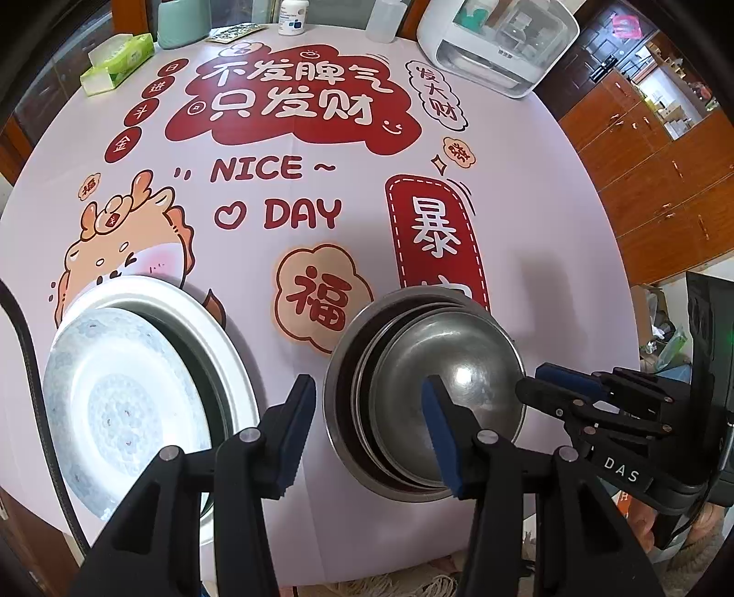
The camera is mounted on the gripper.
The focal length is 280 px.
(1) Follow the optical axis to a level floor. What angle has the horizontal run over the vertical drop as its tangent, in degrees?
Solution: 22°
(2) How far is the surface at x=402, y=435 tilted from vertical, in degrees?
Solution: 83°
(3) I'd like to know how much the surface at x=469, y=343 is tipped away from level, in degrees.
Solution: 15°
